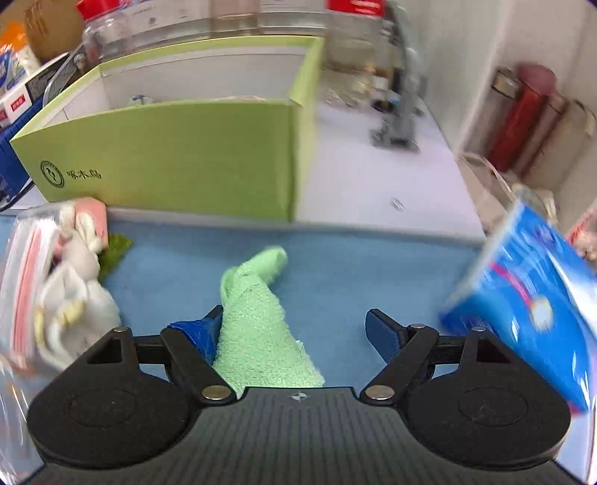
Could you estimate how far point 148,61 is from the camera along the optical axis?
22.4cm

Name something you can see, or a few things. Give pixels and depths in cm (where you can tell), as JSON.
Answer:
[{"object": "green towel", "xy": [258, 317]}, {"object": "blue pack", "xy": [529, 298], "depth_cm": 10.9}]

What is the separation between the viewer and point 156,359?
0.255 ft

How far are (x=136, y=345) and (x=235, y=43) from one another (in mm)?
264

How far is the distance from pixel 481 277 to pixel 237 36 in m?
0.302

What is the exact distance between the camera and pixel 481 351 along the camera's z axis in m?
0.073

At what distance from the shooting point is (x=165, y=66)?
23.0 centimetres

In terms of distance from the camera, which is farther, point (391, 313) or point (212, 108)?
point (391, 313)

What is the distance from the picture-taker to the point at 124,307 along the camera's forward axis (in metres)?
0.164

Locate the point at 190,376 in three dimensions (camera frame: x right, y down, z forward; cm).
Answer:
(-2.7, 3.4, 6.1)

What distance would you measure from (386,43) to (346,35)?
4.1 cm

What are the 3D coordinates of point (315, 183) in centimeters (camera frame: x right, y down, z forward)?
(1.2, -4.6, 21.3)

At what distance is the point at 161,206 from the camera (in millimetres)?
189

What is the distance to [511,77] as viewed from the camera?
279mm

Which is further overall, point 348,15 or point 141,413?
point 348,15

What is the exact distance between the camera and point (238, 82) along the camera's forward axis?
0.246 meters

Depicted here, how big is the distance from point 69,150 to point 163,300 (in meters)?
0.136

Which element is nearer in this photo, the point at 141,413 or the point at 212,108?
the point at 141,413
